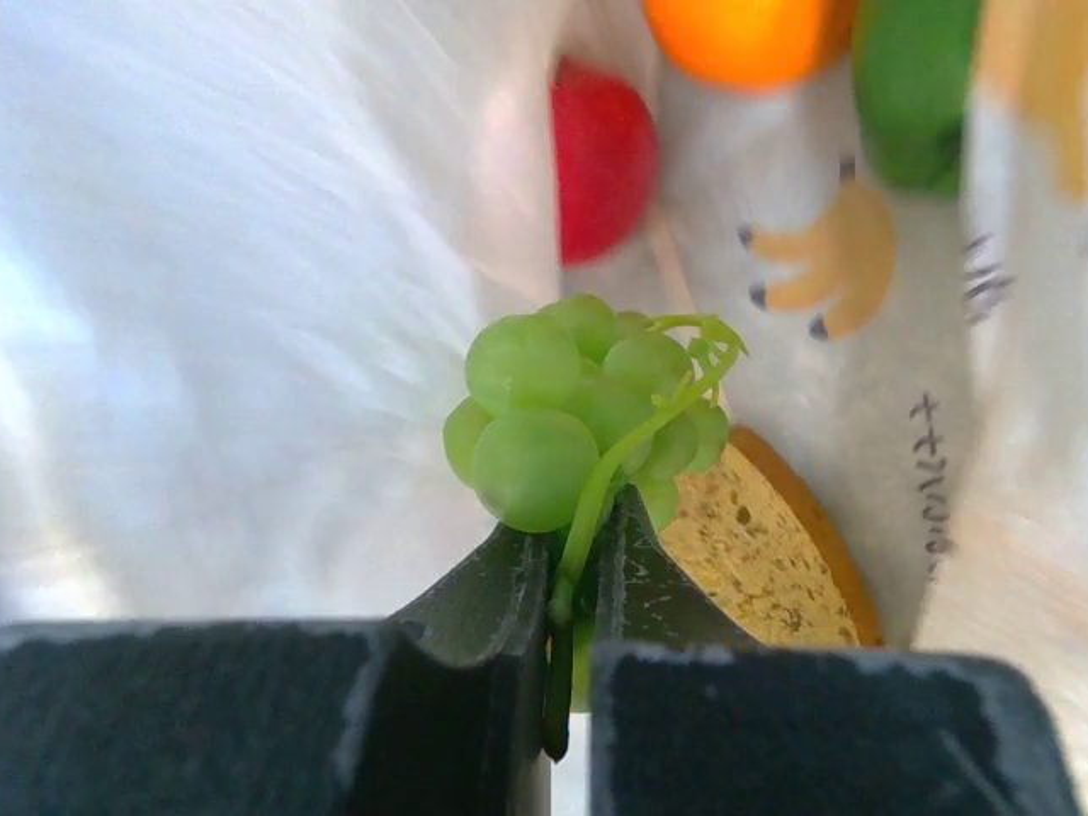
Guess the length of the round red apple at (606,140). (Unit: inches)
2.4 in
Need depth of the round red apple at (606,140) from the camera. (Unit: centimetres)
25.2 cm
